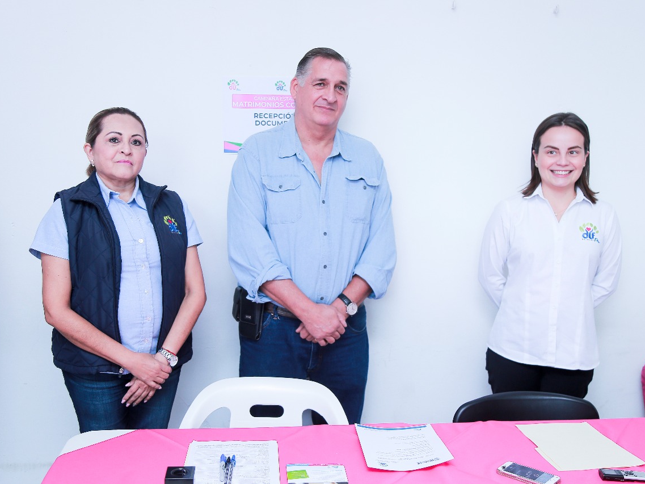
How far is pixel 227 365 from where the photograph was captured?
259 centimetres

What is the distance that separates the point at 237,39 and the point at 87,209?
1.18 meters

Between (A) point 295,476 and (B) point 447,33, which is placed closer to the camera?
(A) point 295,476

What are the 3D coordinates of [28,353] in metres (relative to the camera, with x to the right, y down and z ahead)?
(-1.47, 0.56, 2.53)

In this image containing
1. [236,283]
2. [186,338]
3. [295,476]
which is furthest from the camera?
[236,283]

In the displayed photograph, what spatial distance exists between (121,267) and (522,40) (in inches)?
87.9

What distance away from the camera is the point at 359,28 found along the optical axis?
250 cm

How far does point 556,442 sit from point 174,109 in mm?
2128

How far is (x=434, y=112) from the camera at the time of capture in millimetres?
2583

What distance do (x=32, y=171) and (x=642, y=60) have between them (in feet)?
10.4

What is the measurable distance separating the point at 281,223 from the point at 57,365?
3.25 feet

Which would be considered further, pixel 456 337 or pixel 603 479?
pixel 456 337

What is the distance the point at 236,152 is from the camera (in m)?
2.51

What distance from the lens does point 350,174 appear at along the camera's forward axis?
2184mm

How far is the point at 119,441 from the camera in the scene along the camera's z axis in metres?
1.27

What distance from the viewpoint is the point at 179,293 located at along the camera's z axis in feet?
6.45

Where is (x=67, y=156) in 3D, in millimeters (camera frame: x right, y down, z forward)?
(-1240, -417, 2459)

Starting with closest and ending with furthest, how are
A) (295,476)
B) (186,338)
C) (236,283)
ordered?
(295,476) < (186,338) < (236,283)

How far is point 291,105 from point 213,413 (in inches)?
63.8

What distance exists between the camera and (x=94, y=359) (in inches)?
70.7

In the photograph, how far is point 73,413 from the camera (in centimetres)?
256

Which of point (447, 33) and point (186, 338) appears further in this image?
point (447, 33)

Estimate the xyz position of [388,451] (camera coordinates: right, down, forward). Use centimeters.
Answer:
(17, 52, 124)
